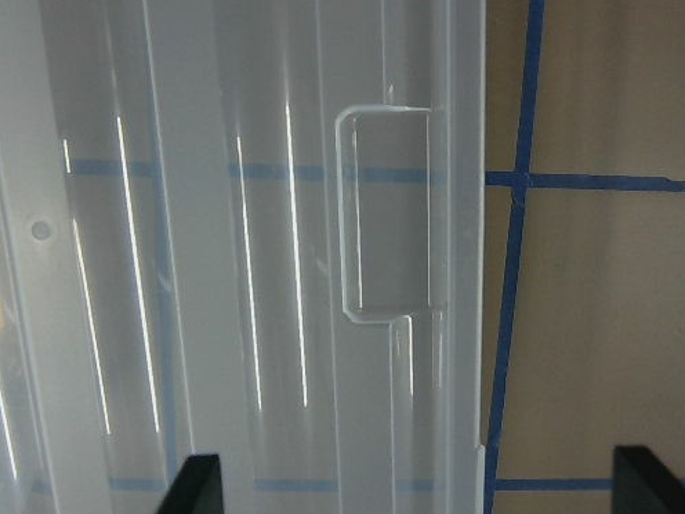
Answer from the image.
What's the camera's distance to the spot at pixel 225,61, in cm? 41 cm.
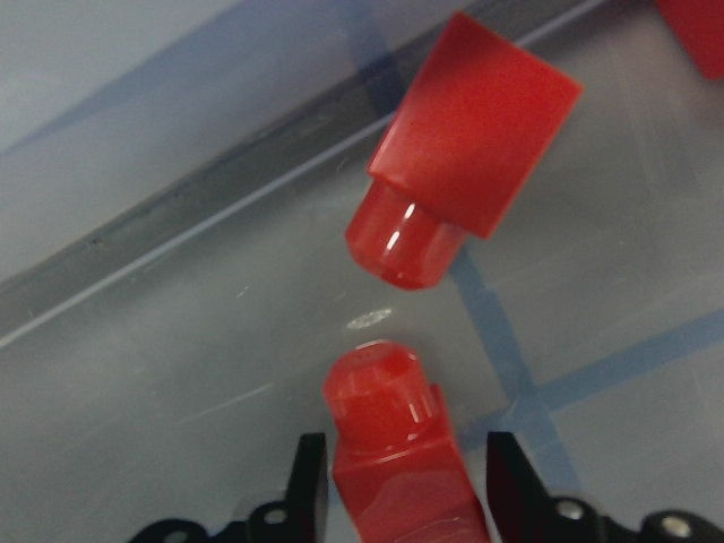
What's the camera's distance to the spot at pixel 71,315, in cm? 16 cm.
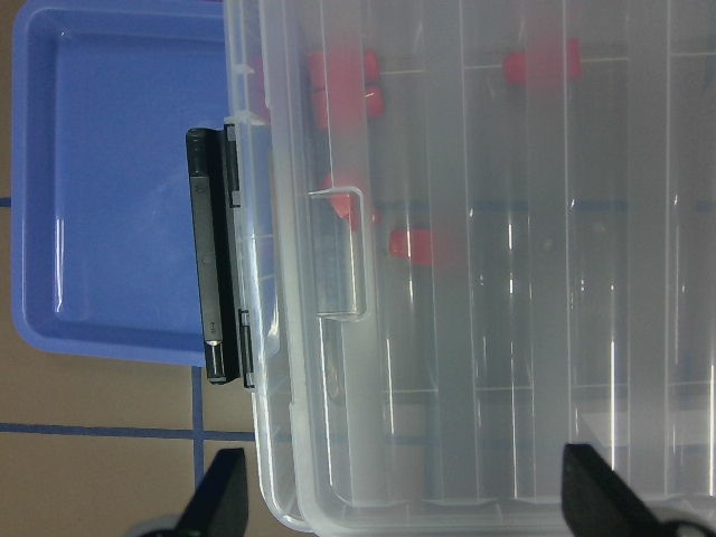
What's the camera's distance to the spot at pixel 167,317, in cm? 51 cm.
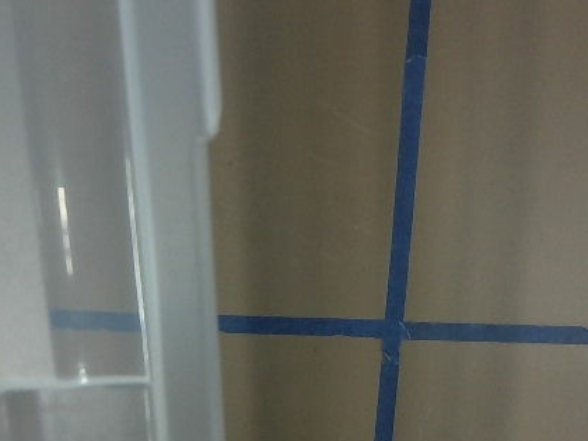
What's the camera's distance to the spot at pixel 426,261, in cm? 33 cm.
